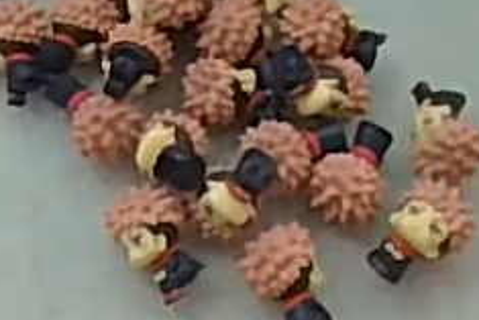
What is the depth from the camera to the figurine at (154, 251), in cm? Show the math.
Opposite edges: (126, 191), (189, 285)
Actual span across the line of sight ≈ 3.1 cm
Apparent span = sqrt((189 - 126)^2 + (285 - 191)^2) = 113 px
Focal length ≈ 1160 px
Depth = focal length * actual span / apparent span = 1160 * 3.1 / 113 = 31.8 cm
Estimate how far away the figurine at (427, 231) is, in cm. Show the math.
Opposite edges: (458, 187), (386, 281)
Actual span across the line of sight ≈ 3.2 cm
Apparent span = sqrt((458 - 386)^2 + (281 - 187)^2) = 118 px
Depth = focal length * actual span / apparent span = 1160 * 3.2 / 118 = 31.5 cm
